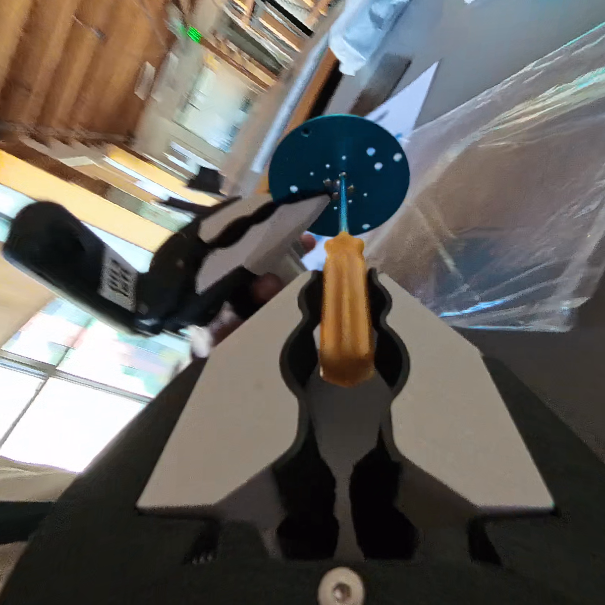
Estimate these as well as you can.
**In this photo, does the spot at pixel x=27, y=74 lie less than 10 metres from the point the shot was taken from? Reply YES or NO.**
YES

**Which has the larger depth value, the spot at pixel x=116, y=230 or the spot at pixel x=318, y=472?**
The spot at pixel x=116, y=230

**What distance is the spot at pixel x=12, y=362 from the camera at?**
Approximately 2.66 metres

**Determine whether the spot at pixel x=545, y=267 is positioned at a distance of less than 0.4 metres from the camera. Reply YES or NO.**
YES

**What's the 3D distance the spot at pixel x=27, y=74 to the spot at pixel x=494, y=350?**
Approximately 6.66 metres

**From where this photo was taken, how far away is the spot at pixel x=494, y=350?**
Approximately 0.16 metres

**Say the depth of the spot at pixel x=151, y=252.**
Approximately 4.86 metres

